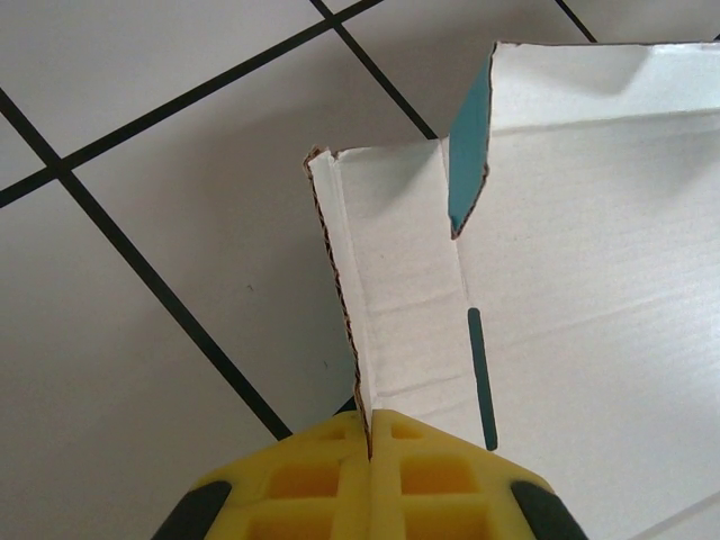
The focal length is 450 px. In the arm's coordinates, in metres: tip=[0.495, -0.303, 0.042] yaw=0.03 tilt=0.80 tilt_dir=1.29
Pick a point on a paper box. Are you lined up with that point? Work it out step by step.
Paper box: pixel (560, 216)
Spot straight below the gripper: (332, 428)
Gap right in the picture ~ 0.078 m
Gap up in the picture ~ 0.068 m
Picture right, in the arm's axes = (cos(yaw), sin(yaw)) = (cos(0.03), sin(0.03)) = (1.000, 0.030)
Picture up, in the arm's axes = (-sin(yaw), cos(yaw)) = (-0.030, 1.000)
Move = gap right * picture right + gap up * picture up = 0.078 * (1.000, 0.030) + 0.068 * (-0.030, 1.000) = (0.076, 0.070) m
New position = tip + move = (0.495, -0.303) + (0.076, 0.070) = (0.571, -0.233) m
Length of the move = sqrt(0.076**2 + 0.070**2) = 0.103 m
Lined up (within 0.02 m)? 0.103 >= 0.02, so no
